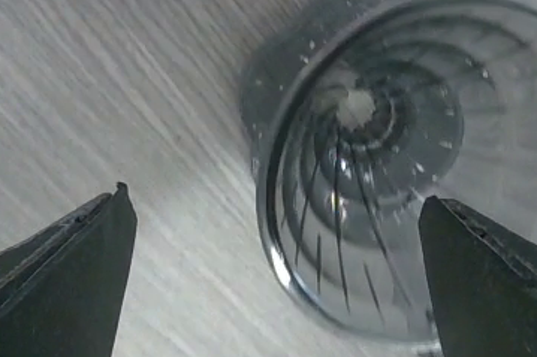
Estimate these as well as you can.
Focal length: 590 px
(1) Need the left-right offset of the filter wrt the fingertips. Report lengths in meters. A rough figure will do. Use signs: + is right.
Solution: 0.04
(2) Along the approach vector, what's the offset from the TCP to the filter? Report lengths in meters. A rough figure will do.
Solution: 0.07
